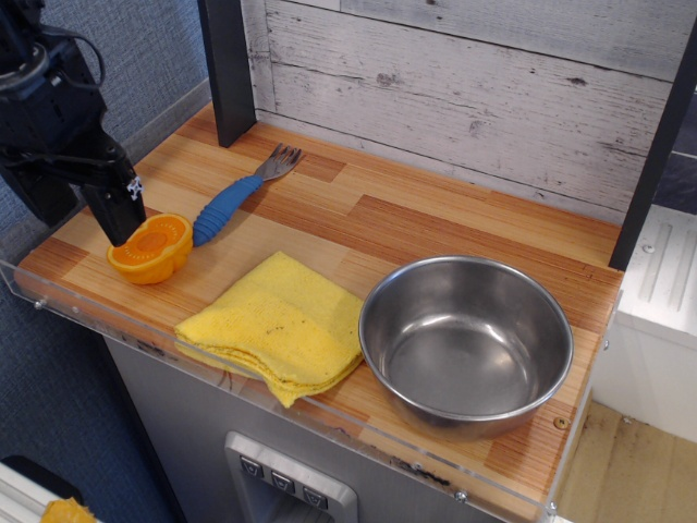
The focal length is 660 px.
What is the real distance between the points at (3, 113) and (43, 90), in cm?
2.4
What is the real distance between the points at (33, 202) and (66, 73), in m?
0.09
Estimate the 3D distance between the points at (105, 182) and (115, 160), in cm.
1.8
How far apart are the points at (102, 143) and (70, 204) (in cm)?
8.9
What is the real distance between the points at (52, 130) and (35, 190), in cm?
6.2
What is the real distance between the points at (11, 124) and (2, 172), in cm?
4.8
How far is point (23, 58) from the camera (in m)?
0.31
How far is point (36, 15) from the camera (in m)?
0.32
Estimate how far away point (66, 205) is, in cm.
41.1
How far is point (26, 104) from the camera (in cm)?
32.2
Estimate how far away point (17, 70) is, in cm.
31.1
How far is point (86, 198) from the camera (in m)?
0.35
